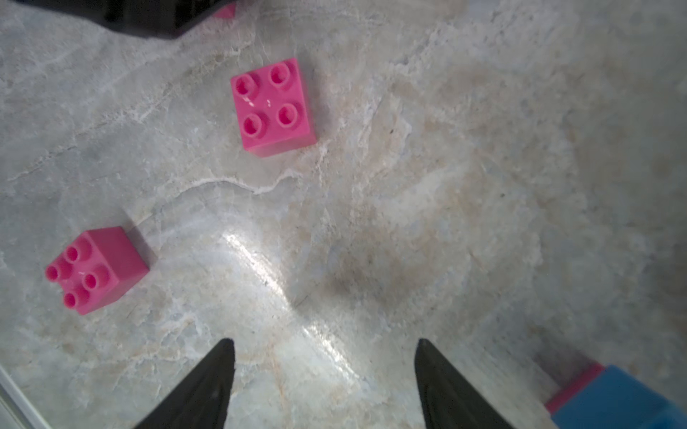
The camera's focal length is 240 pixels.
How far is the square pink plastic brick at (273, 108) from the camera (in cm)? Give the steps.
True size: about 3.2 cm
Opposite edges: (237, 116), (307, 101)
Size in pixels = sqrt((307 - 237)^2 + (116 - 101)^2) = 72 px
Distance = focal length * true size / size in pixels = 240 * 3.2 / 72 = 10.7 cm
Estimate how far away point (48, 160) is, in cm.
14.6
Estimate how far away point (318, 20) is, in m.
0.120
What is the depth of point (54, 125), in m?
0.144
